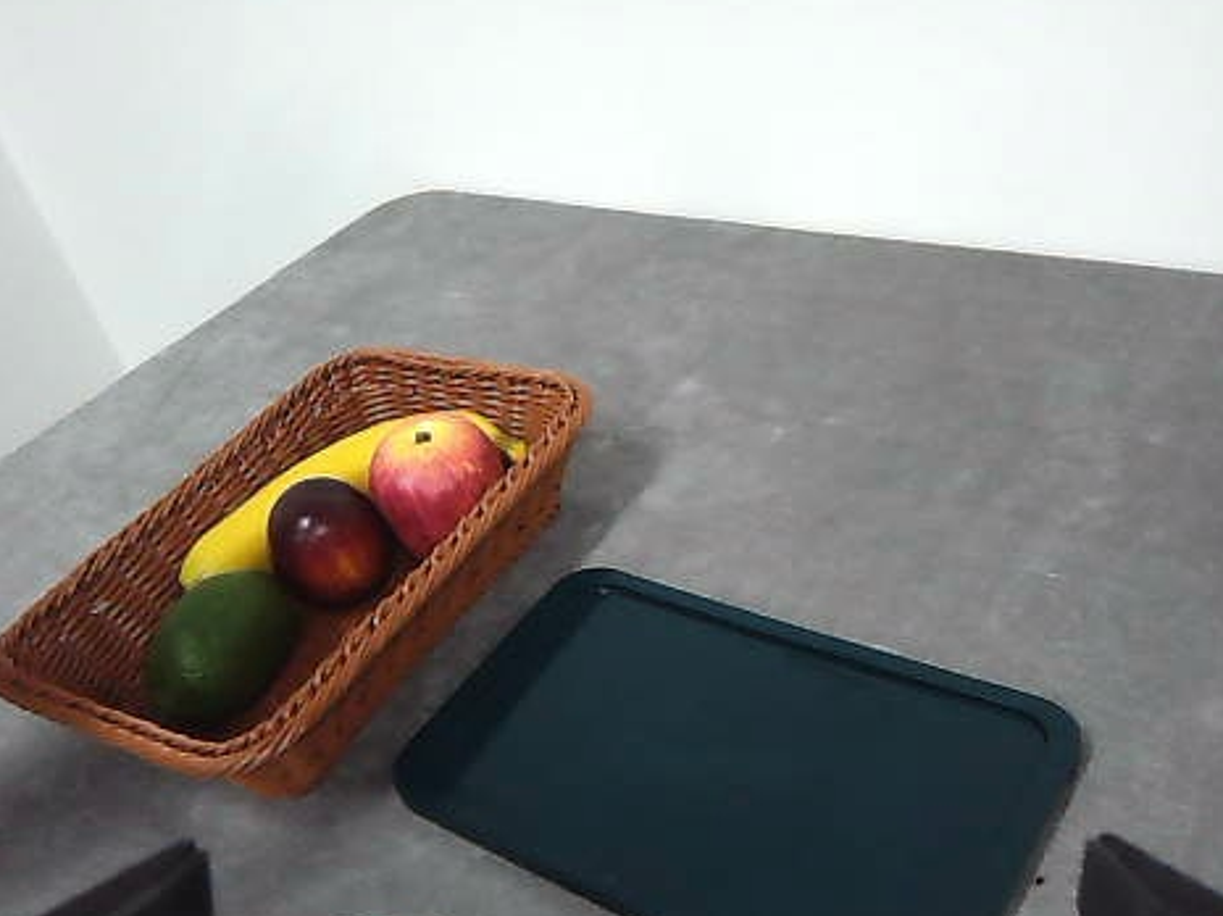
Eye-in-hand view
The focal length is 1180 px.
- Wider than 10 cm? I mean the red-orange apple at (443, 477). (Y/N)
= N.
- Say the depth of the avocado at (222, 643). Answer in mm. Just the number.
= 556
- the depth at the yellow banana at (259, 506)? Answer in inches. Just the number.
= 24.7
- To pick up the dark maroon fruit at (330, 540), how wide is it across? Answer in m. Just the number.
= 0.058
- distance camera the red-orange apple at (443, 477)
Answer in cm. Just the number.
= 58.9
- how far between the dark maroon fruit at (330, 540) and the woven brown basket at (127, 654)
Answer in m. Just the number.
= 0.124
